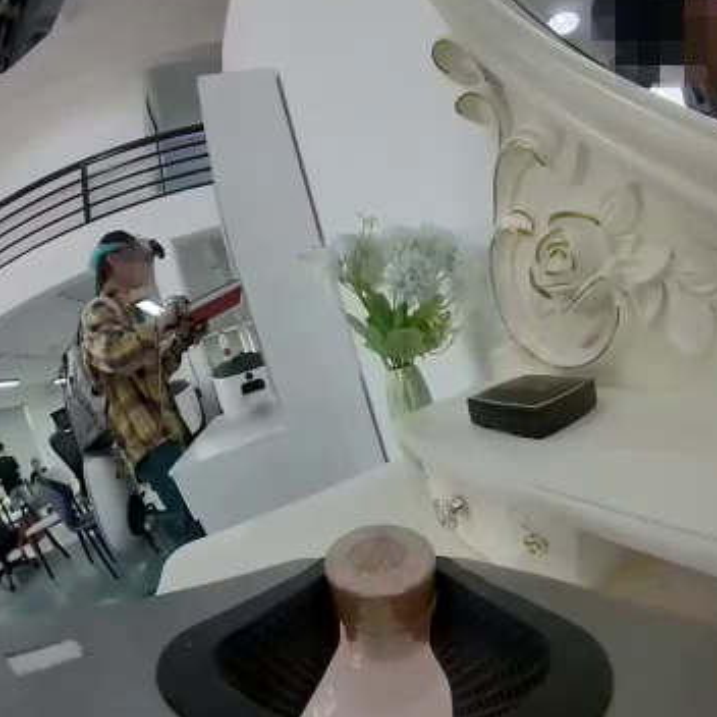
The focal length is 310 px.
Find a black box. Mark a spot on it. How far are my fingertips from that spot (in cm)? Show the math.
Where the fingertips would meet: at (368, 549), depth ~ 10.7 cm
Black box: at (534, 408), depth ~ 16.7 cm
Ahead = object depth - fingertip depth = 16.7 - 10.7 = 6.0 cm
Right of the fingertips ~ 9.1 cm
Down from the fingertips ~ -5.1 cm
Distance = sqrt(ahead**2 + right**2 + down**2) = sqrt(6.0**2 + 9.1**2 + (-5.1)**2) = 12.0 cm
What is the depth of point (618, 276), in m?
0.15
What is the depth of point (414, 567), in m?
0.09
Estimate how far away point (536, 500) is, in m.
0.14
